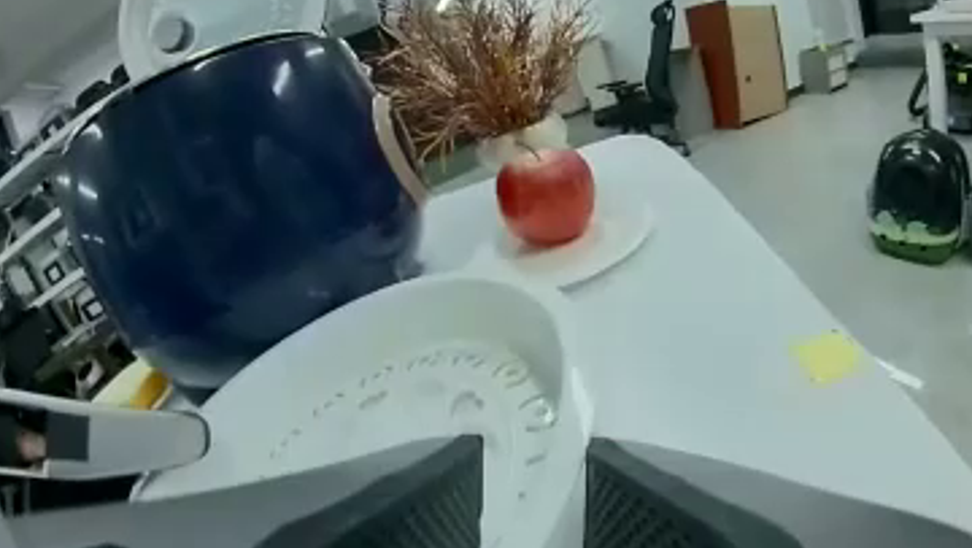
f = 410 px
In reality, the apple is 7 centimeters wide.
The apple has a depth from the camera of 29 centimeters.
